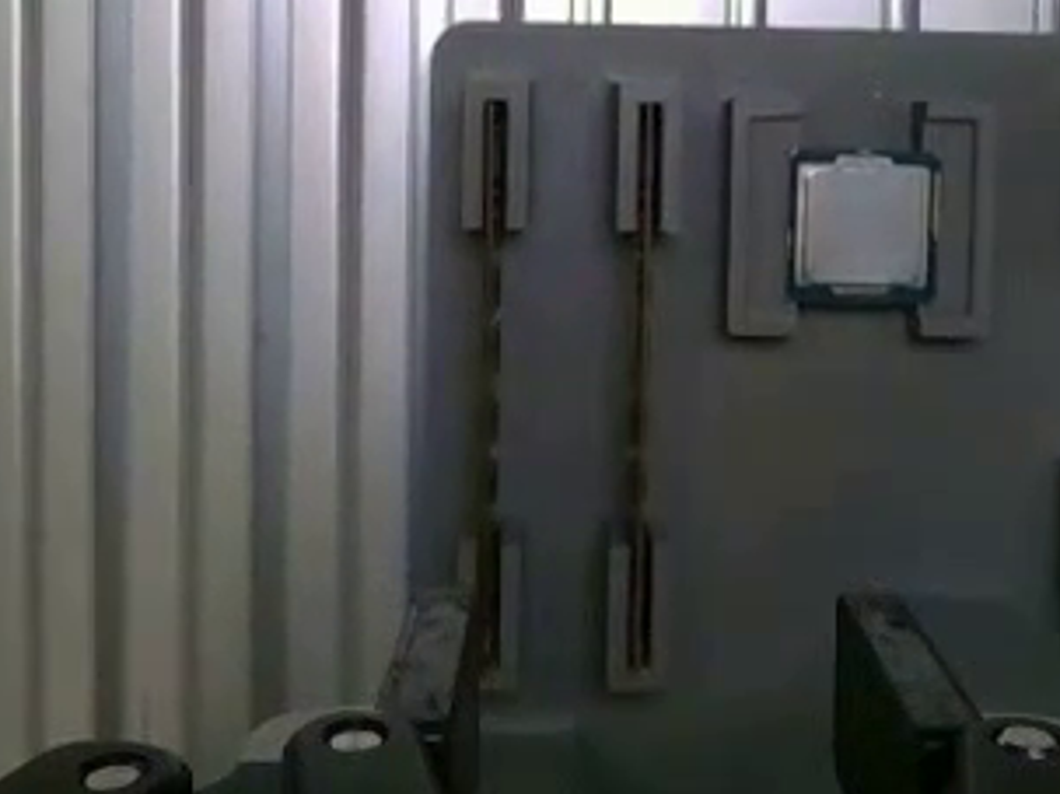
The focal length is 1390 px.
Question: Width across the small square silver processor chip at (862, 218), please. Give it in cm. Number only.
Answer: 3.4

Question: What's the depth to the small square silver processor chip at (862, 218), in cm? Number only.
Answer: 33.3

